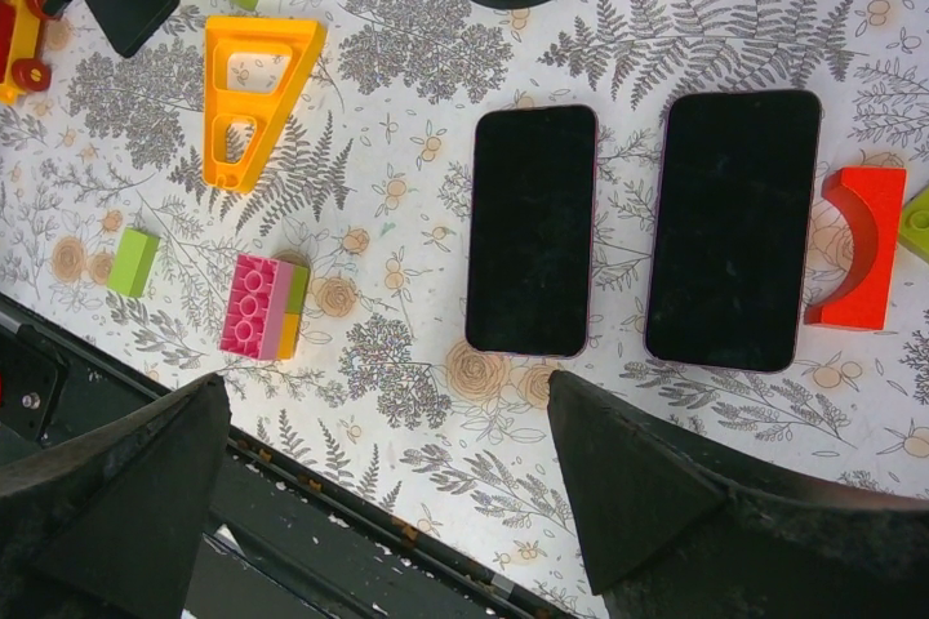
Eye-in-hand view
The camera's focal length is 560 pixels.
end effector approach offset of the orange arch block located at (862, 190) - 129 mm.
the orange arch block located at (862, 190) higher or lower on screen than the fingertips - Higher.
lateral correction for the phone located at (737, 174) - Right.
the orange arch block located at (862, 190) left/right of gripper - Right.
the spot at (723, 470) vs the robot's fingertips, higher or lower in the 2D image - Lower.
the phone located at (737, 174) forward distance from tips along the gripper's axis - 161 mm.
